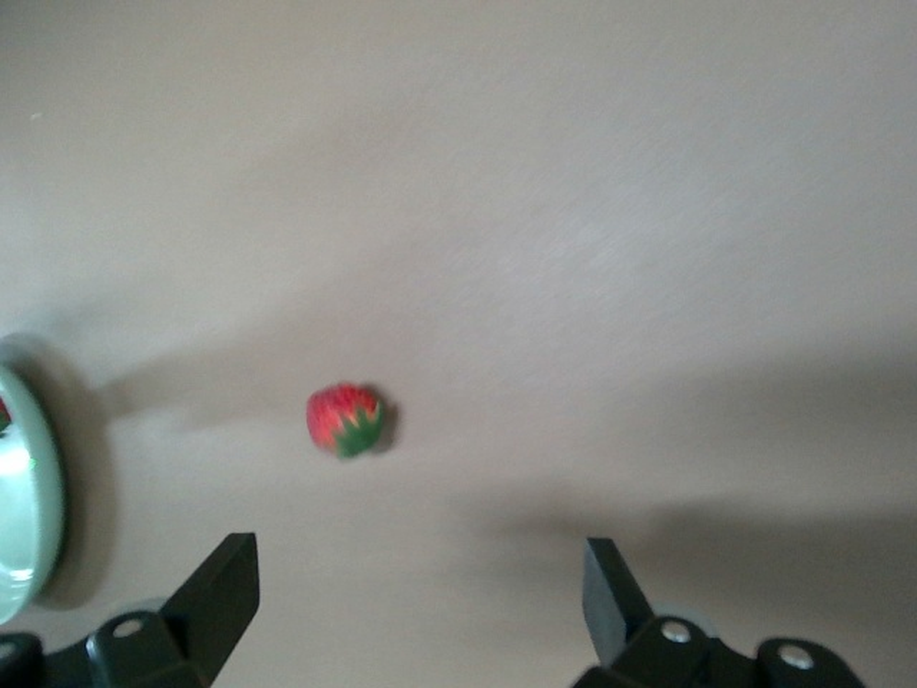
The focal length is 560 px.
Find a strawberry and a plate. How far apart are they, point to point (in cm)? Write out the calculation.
Strawberry: at (346, 416), depth ≈ 25.1 cm
Plate: at (30, 462), depth ≈ 34.5 cm
Gap in the image plane ≈ 22.3 cm
Depth gap = 34.5 - 25.1 = 9.4 cm
Total distance = sqrt(gap in the image plane^2 + depth gap^2) = sqrt(22.3^2 + 9.4^2) = 24.2 cm
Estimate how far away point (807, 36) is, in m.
0.175
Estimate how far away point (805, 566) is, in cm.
18.4
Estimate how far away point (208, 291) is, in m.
0.307
